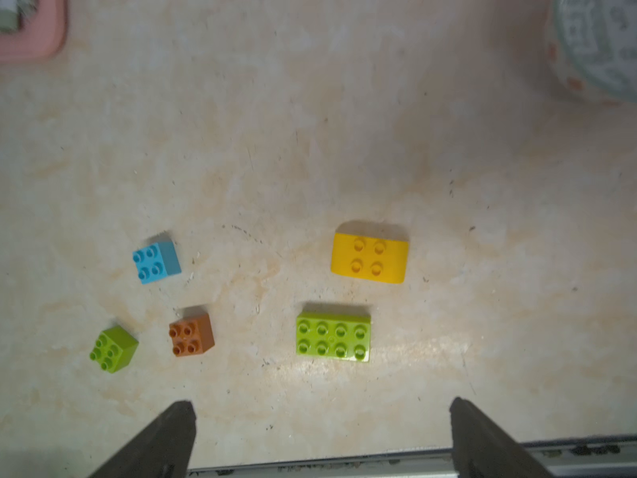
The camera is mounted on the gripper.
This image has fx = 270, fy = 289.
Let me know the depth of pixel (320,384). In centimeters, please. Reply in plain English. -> Relative to the camera, pixel (320,384) sits at a depth of 24.4 cm.
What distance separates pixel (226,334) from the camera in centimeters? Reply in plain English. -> The z-distance from the camera to pixel (226,334) is 26.5 cm.
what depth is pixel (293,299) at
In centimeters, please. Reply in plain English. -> Pixel (293,299) appears at a camera distance of 24.5 cm.
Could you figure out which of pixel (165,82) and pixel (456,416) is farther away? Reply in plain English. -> For pixel (165,82) versus pixel (456,416), the deeper object is pixel (165,82).
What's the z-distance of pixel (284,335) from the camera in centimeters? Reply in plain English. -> From where the picture was taken, pixel (284,335) is about 25.0 cm away.
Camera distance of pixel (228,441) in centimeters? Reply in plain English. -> The distance between the camera and pixel (228,441) comes out to 27.1 cm.
